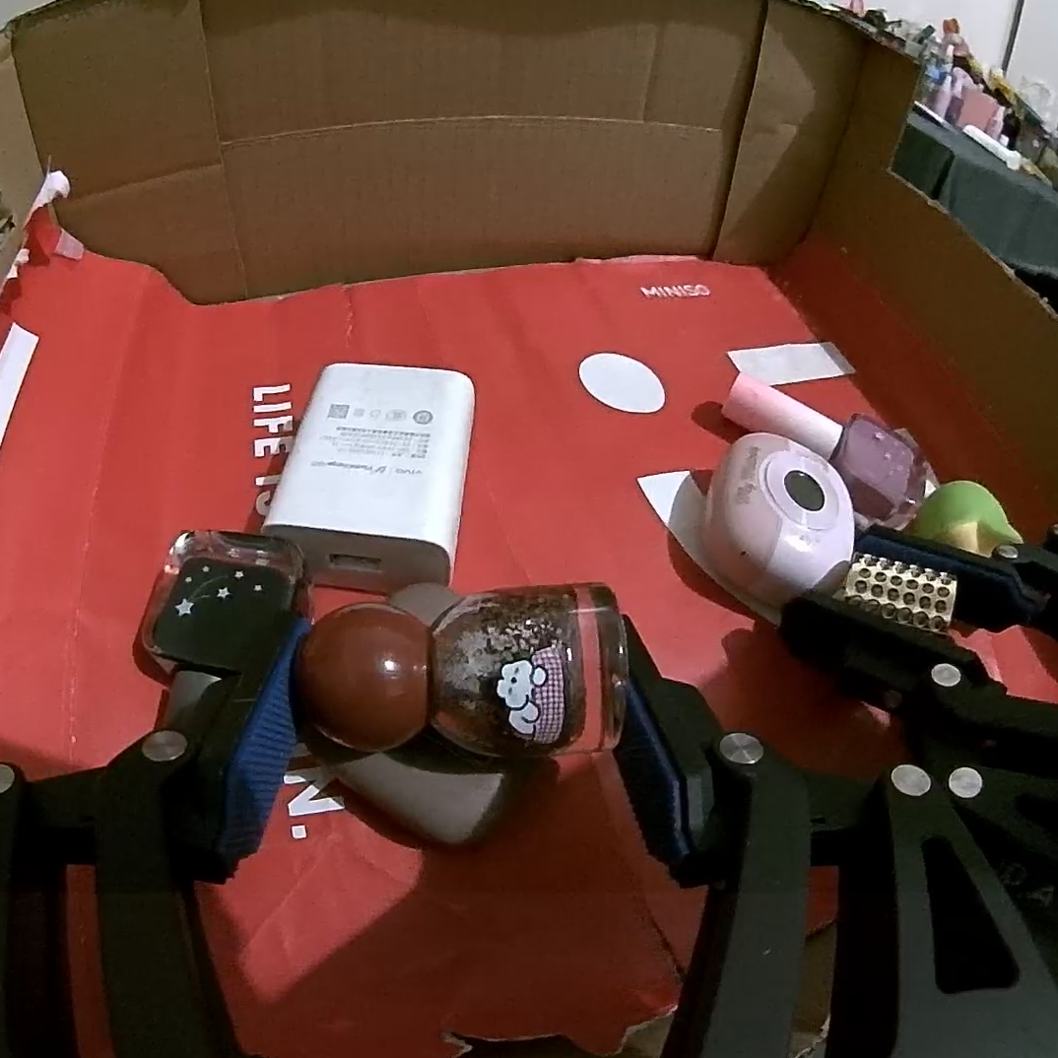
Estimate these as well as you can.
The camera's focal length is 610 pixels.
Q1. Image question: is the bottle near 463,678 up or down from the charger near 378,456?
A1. down

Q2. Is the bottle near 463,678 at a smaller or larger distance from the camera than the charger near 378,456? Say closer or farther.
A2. closer

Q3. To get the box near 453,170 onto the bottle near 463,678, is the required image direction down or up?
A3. down

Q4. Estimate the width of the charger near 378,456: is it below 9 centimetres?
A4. yes

